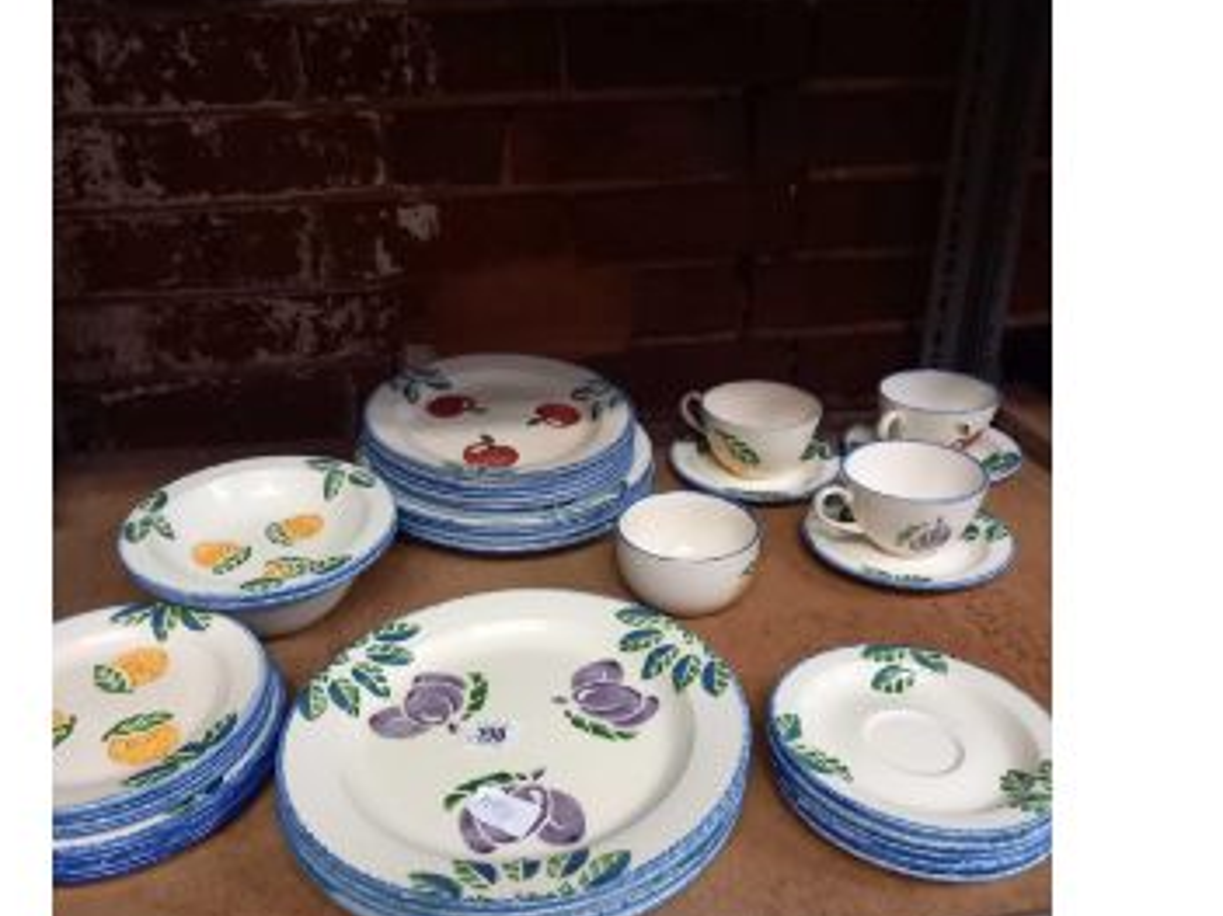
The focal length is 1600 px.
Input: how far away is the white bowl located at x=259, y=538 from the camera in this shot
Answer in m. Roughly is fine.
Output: 1.13 m.
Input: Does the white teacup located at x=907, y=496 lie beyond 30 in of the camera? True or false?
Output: True.
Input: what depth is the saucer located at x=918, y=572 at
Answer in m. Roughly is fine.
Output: 1.12 m.
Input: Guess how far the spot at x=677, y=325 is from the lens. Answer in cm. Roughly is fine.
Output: 137 cm.
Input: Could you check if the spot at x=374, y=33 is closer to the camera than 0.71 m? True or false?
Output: False.
